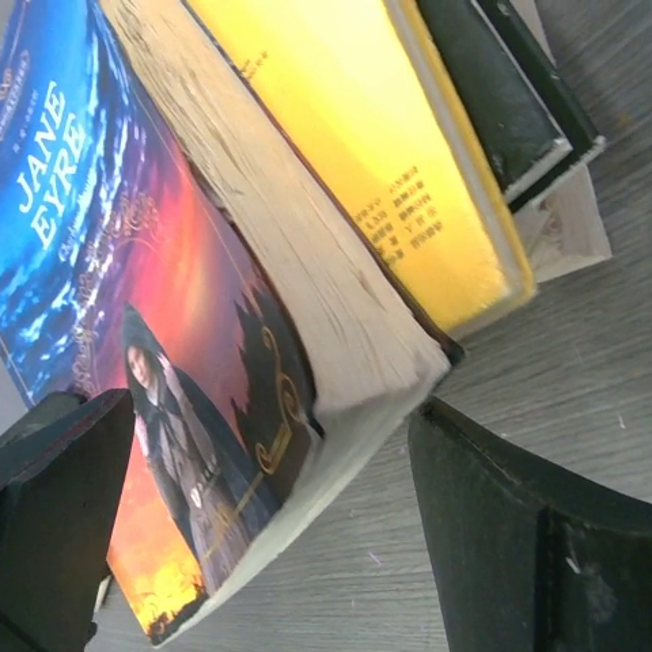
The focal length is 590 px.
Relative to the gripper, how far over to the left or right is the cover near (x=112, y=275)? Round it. Left 0.05 m
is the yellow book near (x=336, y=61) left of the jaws No
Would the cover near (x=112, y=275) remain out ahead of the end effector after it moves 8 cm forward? No
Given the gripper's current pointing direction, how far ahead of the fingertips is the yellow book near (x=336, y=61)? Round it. Approximately 0.05 m
